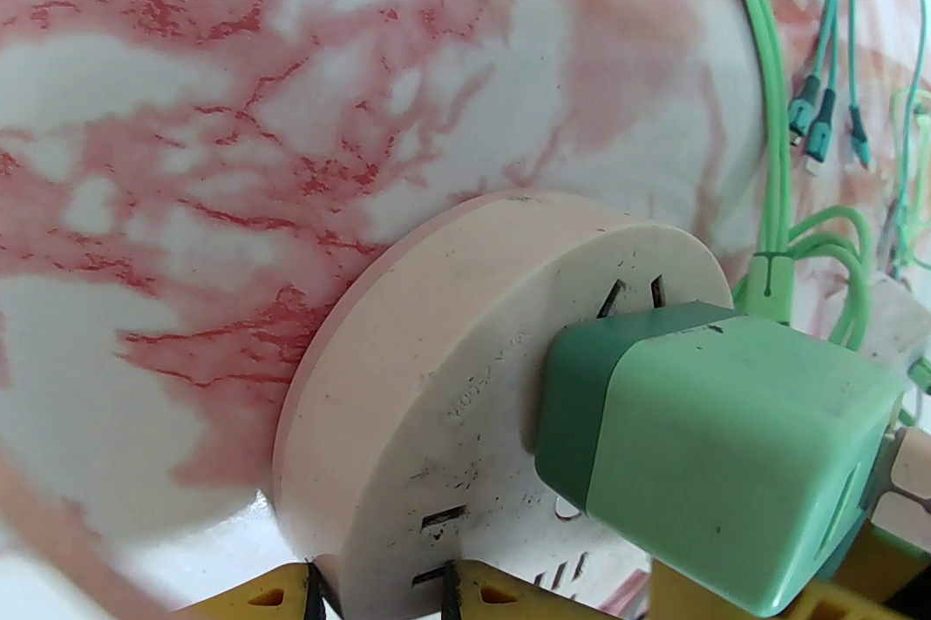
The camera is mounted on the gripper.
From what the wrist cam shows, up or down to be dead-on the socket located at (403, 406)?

The gripper should go up.

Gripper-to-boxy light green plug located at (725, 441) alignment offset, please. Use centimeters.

Translate 4.6 cm right and 4.0 cm up.

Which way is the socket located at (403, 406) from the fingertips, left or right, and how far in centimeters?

Around 0.8 cm right.

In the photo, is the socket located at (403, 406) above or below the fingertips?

The socket located at (403, 406) appears above the fingertips in the photo.

